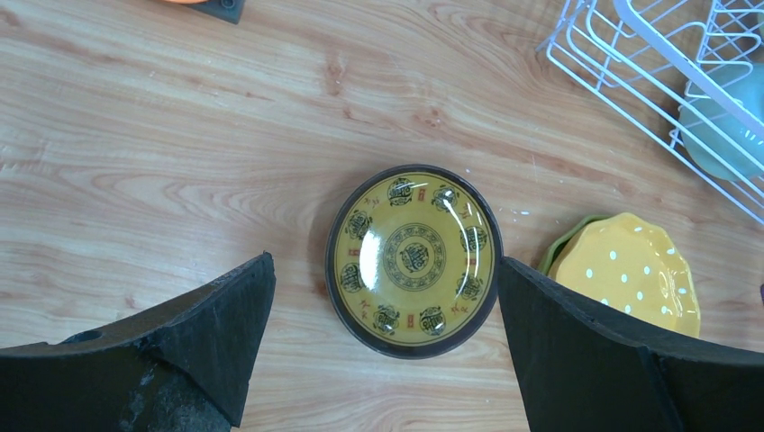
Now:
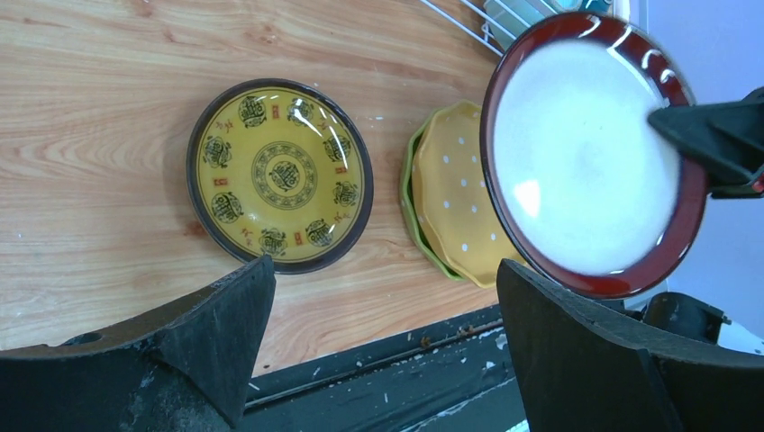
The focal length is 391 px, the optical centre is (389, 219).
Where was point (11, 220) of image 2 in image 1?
[192, 250]
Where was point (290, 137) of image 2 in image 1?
[429, 220]
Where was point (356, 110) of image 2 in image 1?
[502, 201]
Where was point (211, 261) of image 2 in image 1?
[327, 321]
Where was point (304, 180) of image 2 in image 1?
[432, 265]
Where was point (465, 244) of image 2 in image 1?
hidden
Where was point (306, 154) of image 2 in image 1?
[440, 239]
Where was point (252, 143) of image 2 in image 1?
[392, 221]
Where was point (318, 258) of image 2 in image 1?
[425, 347]
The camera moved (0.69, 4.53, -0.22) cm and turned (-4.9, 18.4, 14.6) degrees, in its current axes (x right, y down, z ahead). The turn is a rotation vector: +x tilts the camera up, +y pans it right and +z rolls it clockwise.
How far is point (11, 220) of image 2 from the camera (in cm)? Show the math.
Match in image 1: (192, 250)
Lens distortion: small
With the camera's turn undone = (192, 250) rotated by (4.9, -18.4, -14.6) degrees = (16, 299)
Disparity in y = 299 - 220 = 79 px
Pixels from centre = 299 - 219 = 80 px
Depth = (focal length * move down - pixels from centre * move ahead) / disparity = (391 * 4.53 - 80 * (-0.22)) / 79 = (1771.23 - (-17.6)) / 79 = 1788.83 / 79 = 22.6 cm
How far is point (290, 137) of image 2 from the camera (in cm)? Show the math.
Match in image 1: (429, 220)
Lens distortion: small
With the camera's turn undone = (429, 220) rotated by (4.9, -18.4, -14.6) degrees = (298, 192)
Disparity in y = 192 - 137 = 55 px
Pixels from centre = 192 - 219 = -27 px
Depth = (focal length * move down - pixels from centre * move ahead) / disparity = (391 * 4.53 - (-27) * (-0.22)) / 55 = (1771.23 - 5.94) / 55 = 1765.29 / 55 = 32.1 cm
